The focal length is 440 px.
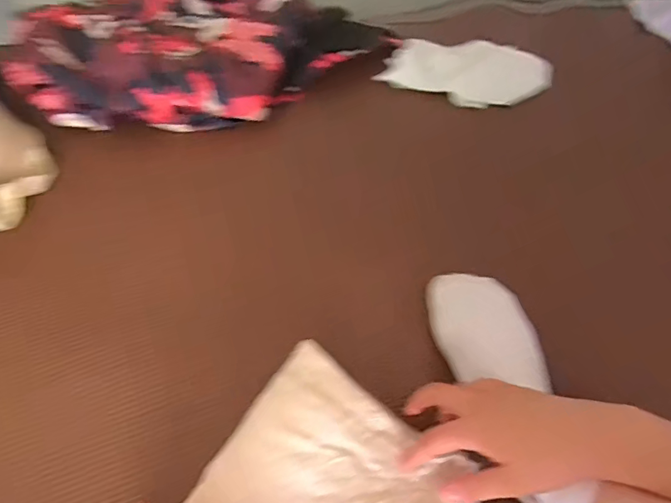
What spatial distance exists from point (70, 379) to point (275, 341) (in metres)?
0.300

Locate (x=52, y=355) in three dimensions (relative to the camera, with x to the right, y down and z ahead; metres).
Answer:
(-0.405, 0.148, 0.636)

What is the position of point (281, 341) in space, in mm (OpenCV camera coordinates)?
(-90, 149, 736)

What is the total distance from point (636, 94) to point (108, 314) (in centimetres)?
98.2

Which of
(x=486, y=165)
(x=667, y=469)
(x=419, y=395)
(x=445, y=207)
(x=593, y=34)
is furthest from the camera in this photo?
(x=593, y=34)

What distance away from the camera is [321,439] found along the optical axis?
37.0cm

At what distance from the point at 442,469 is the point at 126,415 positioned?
1.672 ft

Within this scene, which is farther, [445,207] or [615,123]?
[615,123]

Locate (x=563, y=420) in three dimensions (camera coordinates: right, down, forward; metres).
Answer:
(0.162, 0.120, 0.316)

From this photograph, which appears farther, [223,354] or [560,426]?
[223,354]

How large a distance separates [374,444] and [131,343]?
489mm

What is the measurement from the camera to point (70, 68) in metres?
0.552

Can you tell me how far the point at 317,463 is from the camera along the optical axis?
36.1 cm

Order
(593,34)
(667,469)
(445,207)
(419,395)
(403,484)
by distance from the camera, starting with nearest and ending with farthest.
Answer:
(667,469)
(403,484)
(419,395)
(445,207)
(593,34)

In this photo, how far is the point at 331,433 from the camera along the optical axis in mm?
372

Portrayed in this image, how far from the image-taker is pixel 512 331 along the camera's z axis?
1.451ft

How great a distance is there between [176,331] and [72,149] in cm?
32.6

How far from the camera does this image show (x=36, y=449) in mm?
580

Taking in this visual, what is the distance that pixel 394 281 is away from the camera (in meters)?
0.677

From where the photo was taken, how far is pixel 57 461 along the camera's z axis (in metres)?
0.589

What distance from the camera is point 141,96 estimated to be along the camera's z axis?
21.93 inches

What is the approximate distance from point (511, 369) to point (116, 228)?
622 millimetres

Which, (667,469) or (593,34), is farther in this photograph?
(593,34)
